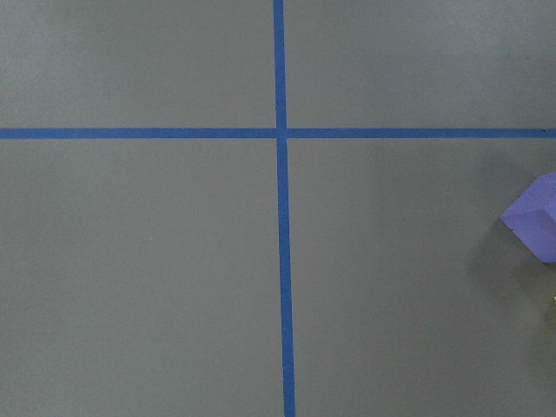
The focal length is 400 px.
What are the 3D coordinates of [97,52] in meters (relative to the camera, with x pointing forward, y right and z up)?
(0.379, -0.170, 0.149)

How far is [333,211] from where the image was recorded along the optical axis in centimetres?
37.7

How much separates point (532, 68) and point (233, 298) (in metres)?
0.381

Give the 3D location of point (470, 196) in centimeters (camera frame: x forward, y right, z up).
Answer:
(39.0, 18.6, 1.3)

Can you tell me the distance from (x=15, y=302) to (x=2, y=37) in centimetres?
24.5

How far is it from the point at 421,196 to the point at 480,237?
6.8 centimetres

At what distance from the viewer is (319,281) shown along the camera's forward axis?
367 mm

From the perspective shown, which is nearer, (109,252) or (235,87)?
(109,252)

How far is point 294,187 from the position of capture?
1.238 feet

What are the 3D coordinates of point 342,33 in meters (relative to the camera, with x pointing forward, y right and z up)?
(0.402, 0.064, 0.176)

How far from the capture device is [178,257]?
0.360 meters

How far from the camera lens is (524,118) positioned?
40.6 cm

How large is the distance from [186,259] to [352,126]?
0.657ft

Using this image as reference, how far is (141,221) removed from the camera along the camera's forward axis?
36.2cm

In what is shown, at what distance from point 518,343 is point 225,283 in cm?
27.7

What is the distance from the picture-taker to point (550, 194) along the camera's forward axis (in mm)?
341

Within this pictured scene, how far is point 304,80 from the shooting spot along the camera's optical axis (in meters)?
0.392

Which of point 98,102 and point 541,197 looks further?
point 98,102

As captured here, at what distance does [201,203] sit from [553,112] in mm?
366

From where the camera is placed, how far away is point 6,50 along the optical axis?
0.373m
